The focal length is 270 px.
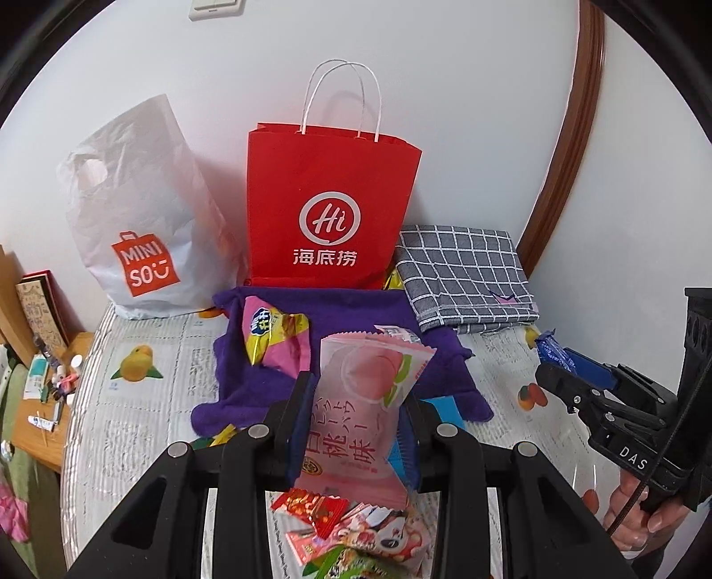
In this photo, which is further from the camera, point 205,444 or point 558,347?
point 205,444

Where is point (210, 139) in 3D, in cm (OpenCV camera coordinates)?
(-22.4, -27.1, 33.2)

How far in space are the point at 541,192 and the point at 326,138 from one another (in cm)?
60.0

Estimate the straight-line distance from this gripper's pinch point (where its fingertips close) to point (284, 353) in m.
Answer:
0.21

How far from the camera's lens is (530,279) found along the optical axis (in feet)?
2.17

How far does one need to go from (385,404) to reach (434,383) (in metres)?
0.30

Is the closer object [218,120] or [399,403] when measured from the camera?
[399,403]

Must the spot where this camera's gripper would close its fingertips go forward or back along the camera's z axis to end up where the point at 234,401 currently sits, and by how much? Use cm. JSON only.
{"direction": "forward", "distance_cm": 13.7}

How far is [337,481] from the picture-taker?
9.3cm

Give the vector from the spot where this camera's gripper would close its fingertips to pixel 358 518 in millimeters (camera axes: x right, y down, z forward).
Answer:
(8, 163, 74)

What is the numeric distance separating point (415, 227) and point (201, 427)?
0.50 metres

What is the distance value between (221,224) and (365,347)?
1.157 ft

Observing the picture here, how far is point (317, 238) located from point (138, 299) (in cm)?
28.3

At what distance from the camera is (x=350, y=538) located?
0.19 meters

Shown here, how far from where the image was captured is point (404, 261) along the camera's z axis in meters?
0.47

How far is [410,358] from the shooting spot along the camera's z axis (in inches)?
3.87

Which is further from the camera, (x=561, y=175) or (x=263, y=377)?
(x=561, y=175)

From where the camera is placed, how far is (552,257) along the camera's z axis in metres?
0.58

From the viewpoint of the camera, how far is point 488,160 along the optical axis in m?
0.47

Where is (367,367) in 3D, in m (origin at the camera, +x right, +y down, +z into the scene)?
(0.006, 0.021, 0.097)

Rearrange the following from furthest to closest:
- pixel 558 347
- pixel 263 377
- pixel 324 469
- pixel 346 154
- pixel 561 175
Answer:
pixel 561 175
pixel 263 377
pixel 346 154
pixel 558 347
pixel 324 469

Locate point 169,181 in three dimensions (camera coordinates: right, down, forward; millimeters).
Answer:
(-201, -142, 229)

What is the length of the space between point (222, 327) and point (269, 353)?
0.11 meters

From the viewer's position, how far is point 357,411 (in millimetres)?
96

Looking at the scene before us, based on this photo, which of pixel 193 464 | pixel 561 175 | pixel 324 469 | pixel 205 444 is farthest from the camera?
pixel 561 175

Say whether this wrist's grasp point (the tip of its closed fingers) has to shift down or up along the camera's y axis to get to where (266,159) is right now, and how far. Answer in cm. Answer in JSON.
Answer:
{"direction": "up", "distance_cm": 21.1}

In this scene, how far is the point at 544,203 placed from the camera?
539 mm
